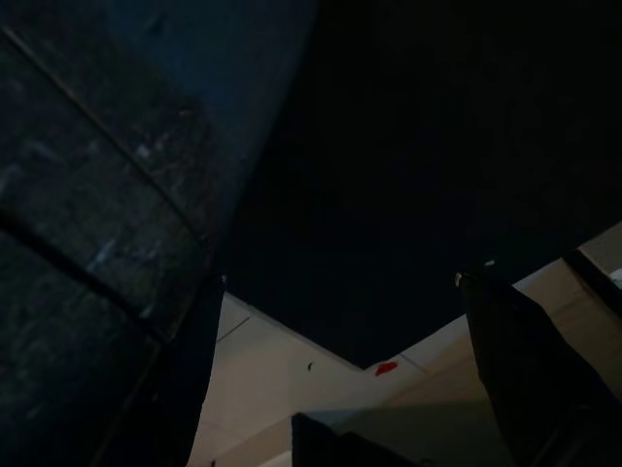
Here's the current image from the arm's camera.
Is point column 302, row 419 less than 50 cm from the camera?
no

